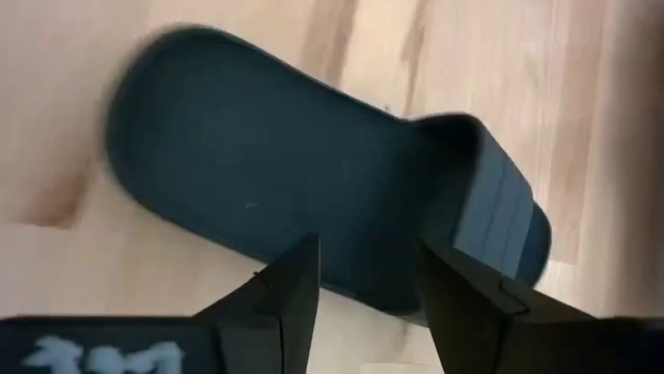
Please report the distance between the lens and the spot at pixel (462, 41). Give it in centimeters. roughly 21.4 centimeters
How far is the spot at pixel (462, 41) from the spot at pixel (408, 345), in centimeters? roughly 19.0 centimeters
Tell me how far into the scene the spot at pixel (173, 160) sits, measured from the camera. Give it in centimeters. roughly 13.4 centimeters
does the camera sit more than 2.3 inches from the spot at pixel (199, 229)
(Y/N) Y
